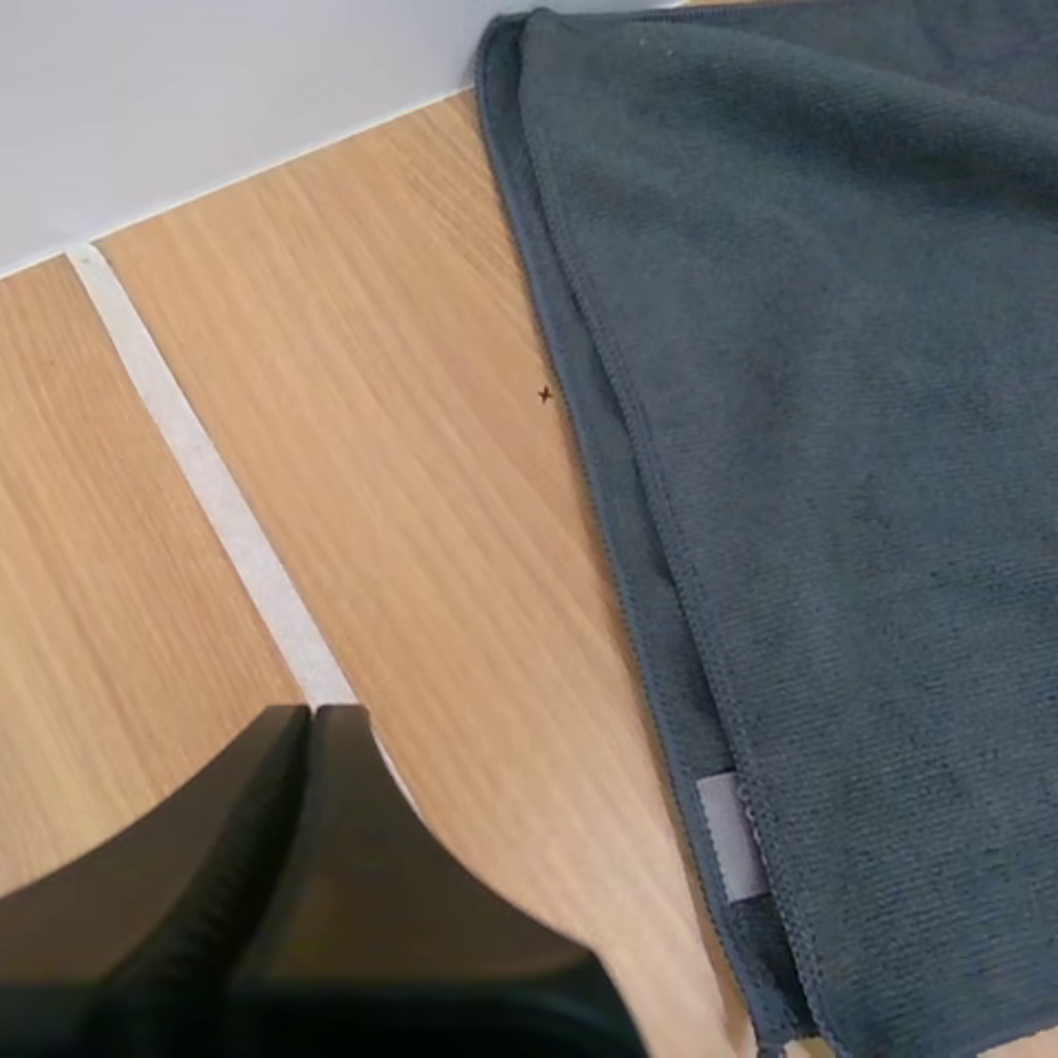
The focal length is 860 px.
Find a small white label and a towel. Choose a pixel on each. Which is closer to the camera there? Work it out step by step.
Small white label: pixel (728, 816), depth ≈ 23.2 cm
Towel: pixel (805, 225), depth ≈ 29.4 cm
Compare the depths: 23.2 < 29.4
Closer to the camera: small white label
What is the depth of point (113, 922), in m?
0.063
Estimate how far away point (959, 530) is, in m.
0.263
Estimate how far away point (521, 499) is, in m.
0.256
